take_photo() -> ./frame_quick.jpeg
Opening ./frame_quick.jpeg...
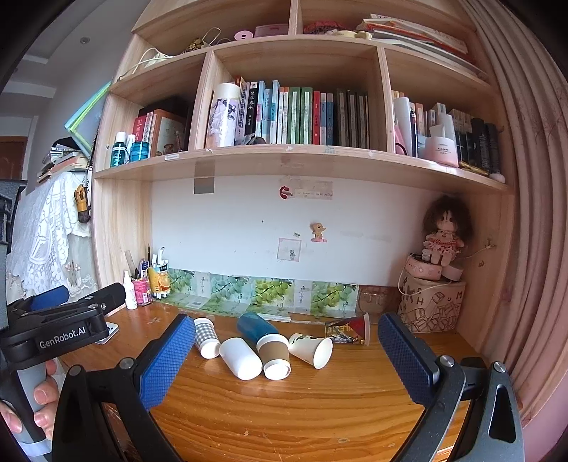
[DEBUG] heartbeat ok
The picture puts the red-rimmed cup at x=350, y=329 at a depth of 50.0 cm.
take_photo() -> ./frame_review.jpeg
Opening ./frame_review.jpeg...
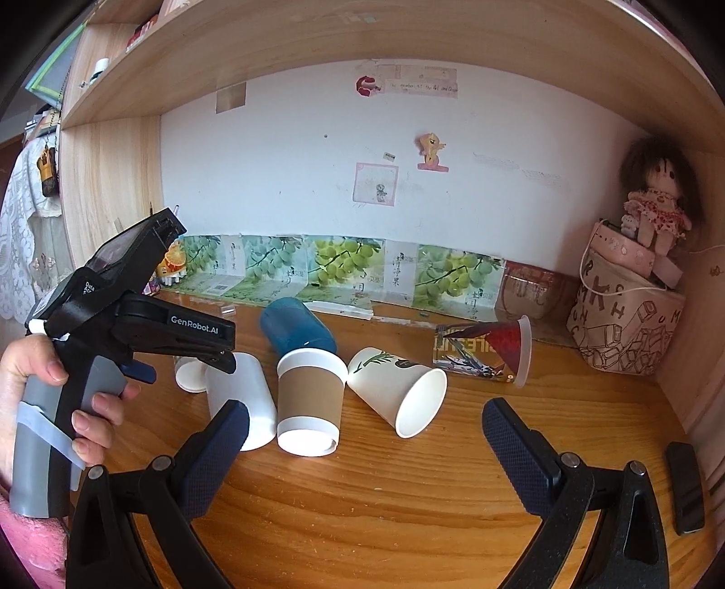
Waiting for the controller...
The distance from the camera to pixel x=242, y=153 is 44.2 cm.
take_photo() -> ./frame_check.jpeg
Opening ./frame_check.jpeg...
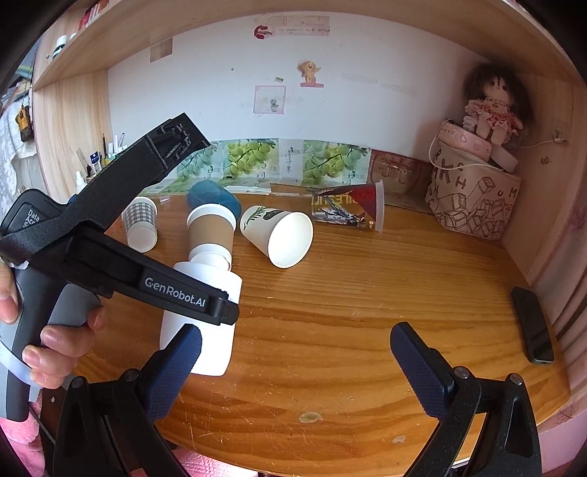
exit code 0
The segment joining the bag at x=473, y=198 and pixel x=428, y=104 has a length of 23.4 cm.
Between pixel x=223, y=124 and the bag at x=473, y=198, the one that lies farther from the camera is pixel x=223, y=124.
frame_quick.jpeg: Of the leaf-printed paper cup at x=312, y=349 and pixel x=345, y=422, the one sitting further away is the leaf-printed paper cup at x=312, y=349.
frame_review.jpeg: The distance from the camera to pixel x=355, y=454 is 23.8 cm.
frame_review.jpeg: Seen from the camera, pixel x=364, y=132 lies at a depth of 38.7 cm.
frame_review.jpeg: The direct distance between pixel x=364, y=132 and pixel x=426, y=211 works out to 17.1 cm.
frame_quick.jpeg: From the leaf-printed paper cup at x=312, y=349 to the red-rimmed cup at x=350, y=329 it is 13.1 cm.
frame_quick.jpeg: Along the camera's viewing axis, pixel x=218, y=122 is 38.8 cm out.
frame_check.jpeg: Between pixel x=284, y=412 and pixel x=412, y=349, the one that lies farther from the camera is pixel x=284, y=412.
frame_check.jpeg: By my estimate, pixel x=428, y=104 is 35.2 cm from the camera.
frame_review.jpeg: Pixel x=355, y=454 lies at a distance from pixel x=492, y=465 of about 13.3 cm.
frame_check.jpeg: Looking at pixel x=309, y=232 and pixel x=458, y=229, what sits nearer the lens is pixel x=309, y=232.
